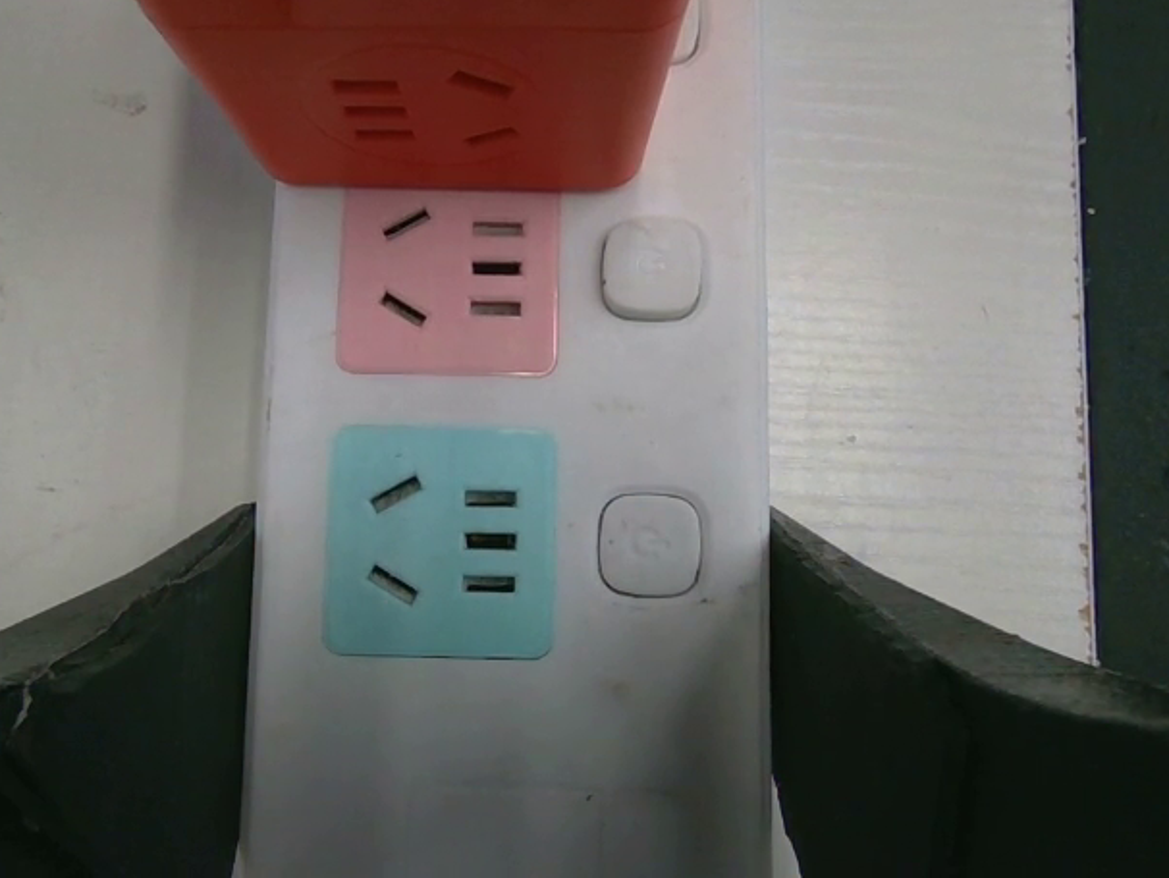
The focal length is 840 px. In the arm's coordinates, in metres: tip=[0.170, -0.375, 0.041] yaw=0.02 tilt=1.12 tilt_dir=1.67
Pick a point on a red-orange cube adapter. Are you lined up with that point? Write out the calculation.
Red-orange cube adapter: at (465, 51)
Going straight down, the gripper lands at: (514, 529)
Error right in the picture ≈ 0.006 m, after correcting for the viewing angle (in raw pixels, the point is left of the landing spot)
Error up in the picture ≈ 0.048 m
Picture right, in the arm's axes = (cos(yaw), sin(yaw)) = (cos(0.02), sin(0.02)) = (1.000, 0.020)
Picture up, in the arm's axes = (-sin(yaw), cos(yaw)) = (-0.020, 1.000)
Move = error right × picture right + error up × picture up = 0.006 × (1.000, 0.020) + 0.048 × (-0.020, 1.000) = (0.005, 0.048) m
New position = tip + move = (0.170, -0.375) + (0.005, 0.048) = (0.175, -0.327) m
Length of the move = √(0.005² + 0.048²) = 0.048 m
Lined up (within 0.02 m)? 0.048 ≥ 0.02, so no
